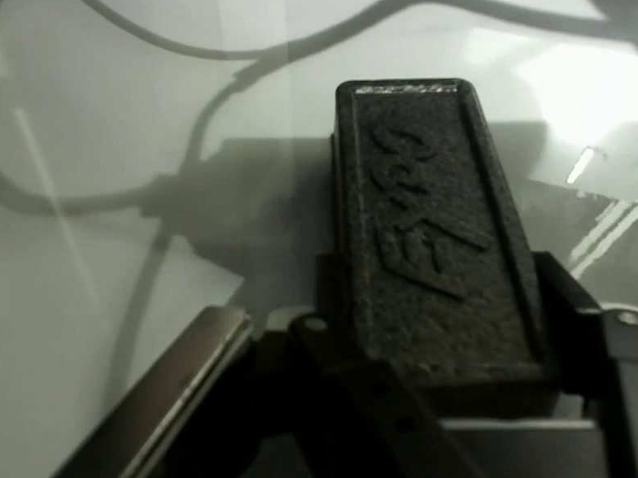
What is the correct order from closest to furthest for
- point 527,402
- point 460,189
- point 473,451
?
point 473,451
point 527,402
point 460,189

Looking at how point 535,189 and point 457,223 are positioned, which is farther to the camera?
point 535,189

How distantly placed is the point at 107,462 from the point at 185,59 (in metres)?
0.27

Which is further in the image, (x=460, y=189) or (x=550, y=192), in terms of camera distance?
(x=550, y=192)

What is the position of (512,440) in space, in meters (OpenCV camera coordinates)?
(0.030, 0.031, 0.092)

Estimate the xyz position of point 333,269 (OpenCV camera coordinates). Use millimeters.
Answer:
(4, 8, 152)

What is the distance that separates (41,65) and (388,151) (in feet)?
0.75

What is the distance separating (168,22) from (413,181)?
0.772ft

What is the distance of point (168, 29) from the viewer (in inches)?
13.29

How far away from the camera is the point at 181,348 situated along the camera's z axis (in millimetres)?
113

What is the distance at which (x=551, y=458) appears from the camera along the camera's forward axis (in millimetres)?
88

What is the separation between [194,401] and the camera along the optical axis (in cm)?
9.8

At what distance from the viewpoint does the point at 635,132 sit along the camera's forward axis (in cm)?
25.3

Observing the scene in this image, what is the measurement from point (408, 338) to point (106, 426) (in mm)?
69

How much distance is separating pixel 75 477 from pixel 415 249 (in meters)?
0.10

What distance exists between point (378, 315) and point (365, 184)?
0.04m

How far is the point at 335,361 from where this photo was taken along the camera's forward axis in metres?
0.10

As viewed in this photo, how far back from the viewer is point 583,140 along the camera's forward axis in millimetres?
251

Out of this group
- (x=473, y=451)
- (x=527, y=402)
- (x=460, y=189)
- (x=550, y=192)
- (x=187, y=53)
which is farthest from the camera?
(x=187, y=53)

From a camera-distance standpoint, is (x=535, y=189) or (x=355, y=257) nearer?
(x=355, y=257)

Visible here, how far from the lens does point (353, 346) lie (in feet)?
0.37

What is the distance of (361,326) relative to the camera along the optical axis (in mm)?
138

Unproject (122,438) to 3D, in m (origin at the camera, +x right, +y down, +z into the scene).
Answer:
(-0.029, 0.030, 0.090)
